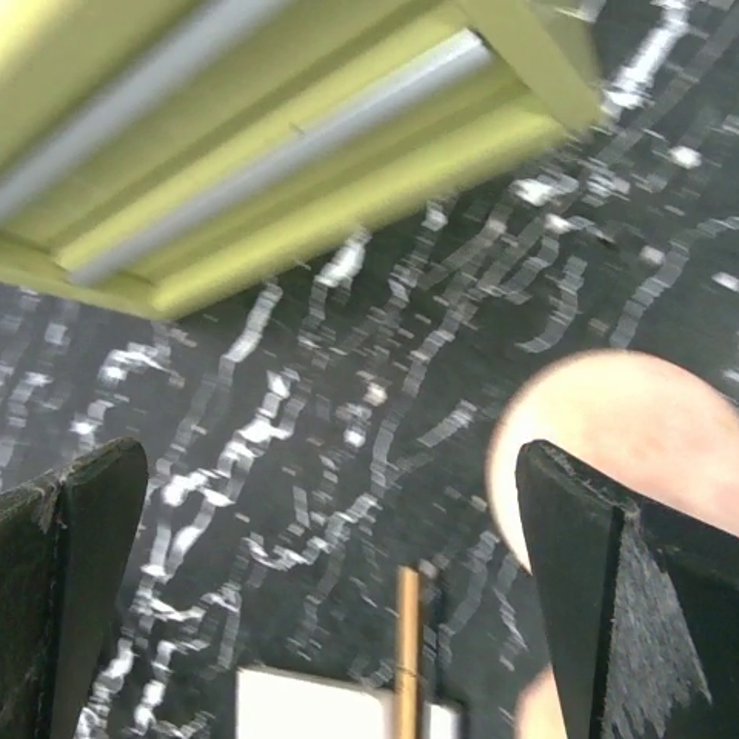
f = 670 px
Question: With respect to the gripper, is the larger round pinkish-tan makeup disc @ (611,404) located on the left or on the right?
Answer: right

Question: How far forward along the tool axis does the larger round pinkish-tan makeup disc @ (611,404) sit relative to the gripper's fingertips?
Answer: approximately 5.4 cm

